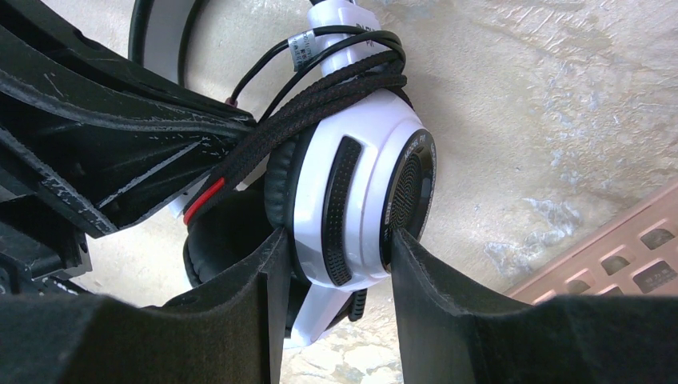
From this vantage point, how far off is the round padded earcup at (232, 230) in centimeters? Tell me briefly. Roughly 16.9cm from the viewpoint.
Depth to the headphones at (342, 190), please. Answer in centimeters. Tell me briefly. 12.9cm from the camera.
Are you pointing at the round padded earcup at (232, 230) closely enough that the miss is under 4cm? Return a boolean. False
